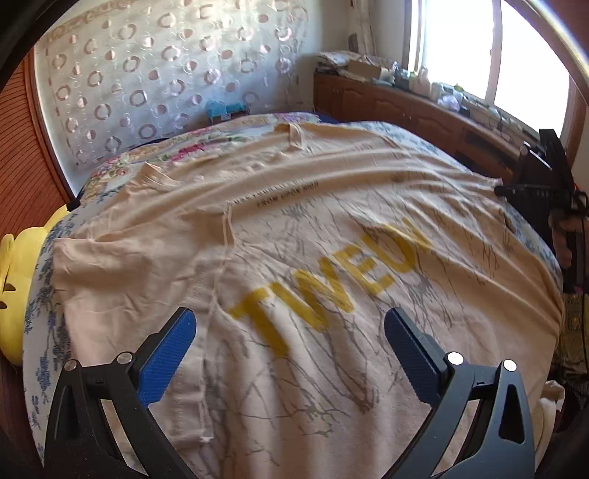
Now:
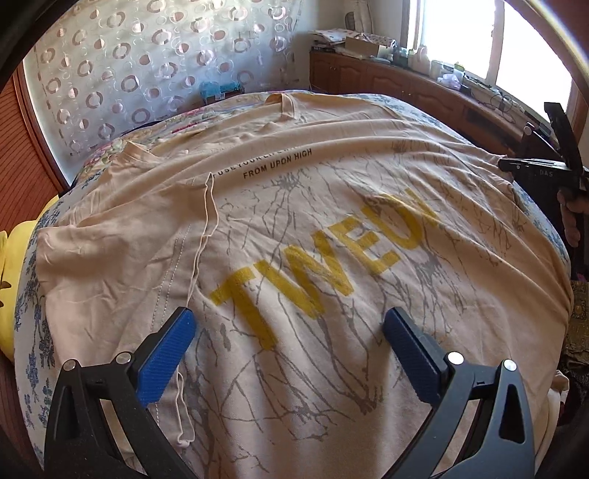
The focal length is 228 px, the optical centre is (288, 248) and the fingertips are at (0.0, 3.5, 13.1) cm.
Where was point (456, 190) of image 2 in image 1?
[448, 218]
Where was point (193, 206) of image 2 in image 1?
[212, 232]
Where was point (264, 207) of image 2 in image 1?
[276, 235]
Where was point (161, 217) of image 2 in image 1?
[182, 239]
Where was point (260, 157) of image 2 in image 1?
[271, 188]
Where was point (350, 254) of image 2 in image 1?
[351, 278]
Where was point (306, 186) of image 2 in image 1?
[313, 217]
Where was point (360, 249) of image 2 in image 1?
[359, 273]
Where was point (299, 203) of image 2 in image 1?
[306, 232]
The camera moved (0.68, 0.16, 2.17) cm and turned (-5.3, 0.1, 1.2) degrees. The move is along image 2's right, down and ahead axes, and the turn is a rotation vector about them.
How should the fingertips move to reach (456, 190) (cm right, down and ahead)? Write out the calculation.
Match in image 1: (448, 218)
Lens distortion: too large to triangulate
Depth ≈ 17.3 cm
Right of the camera ≈ 16.3 cm
Down from the camera ≈ -5.6 cm
Offset = (right, down, depth) - fingertips = (16.3, -5.6, 17.3) - (0.0, 3.5, 13.1) = (16.3, -9.1, 4.2) cm
Would closing now pinch that exact spot? no
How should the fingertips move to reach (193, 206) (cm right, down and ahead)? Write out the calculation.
Match in image 1: (212, 232)
Lens distortion: too large to triangulate
Depth ≈ 14.9 cm
Right of the camera ≈ -6.7 cm
Down from the camera ≈ -2.9 cm
Offset = (right, down, depth) - fingertips = (-6.7, -2.9, 14.9) - (0.0, 3.5, 13.1) = (-6.7, -6.4, 1.8) cm
Would closing now pinch that exact spot? no
